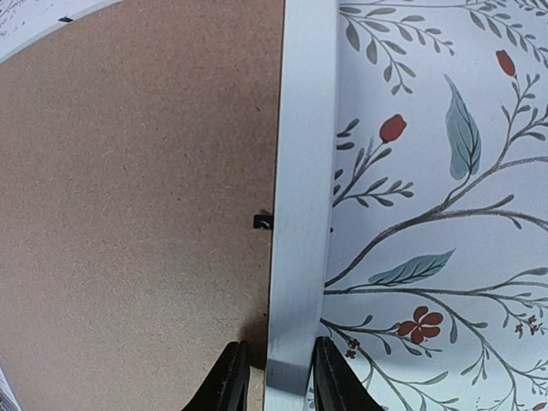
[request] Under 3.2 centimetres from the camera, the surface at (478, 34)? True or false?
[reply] False.
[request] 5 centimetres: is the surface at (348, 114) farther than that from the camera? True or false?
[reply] True.
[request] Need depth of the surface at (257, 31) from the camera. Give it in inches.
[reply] Approx. 3.1 inches.
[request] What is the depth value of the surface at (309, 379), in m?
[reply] Approx. 0.088 metres.
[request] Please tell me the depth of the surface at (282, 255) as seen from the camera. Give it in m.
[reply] Approx. 0.083 metres.
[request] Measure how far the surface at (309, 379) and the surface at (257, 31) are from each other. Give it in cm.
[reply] Approx. 11.5 centimetres.
